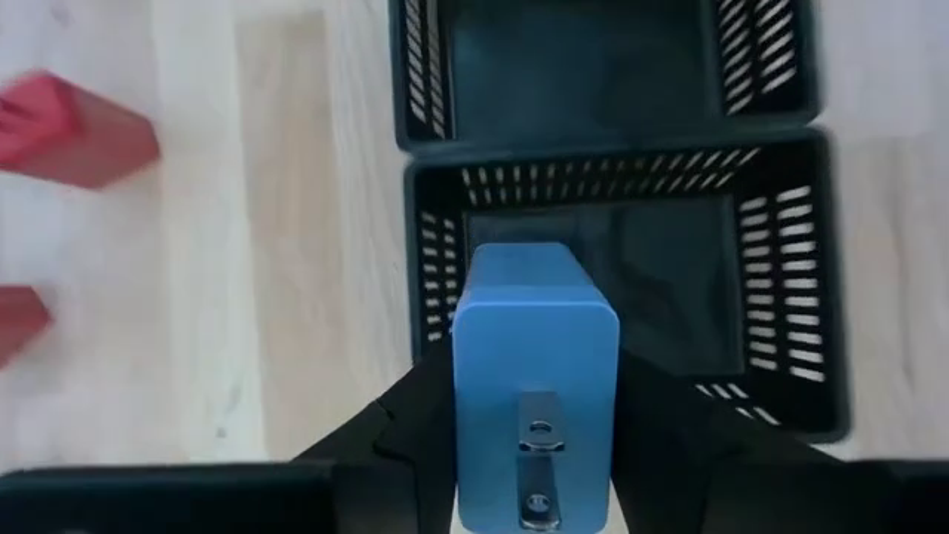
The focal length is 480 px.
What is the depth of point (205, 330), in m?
0.245
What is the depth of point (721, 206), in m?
0.223
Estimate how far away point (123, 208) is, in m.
0.250
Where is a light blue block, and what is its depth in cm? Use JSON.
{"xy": [536, 334], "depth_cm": 8.1}
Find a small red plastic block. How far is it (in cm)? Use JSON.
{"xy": [77, 141], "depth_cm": 20.6}
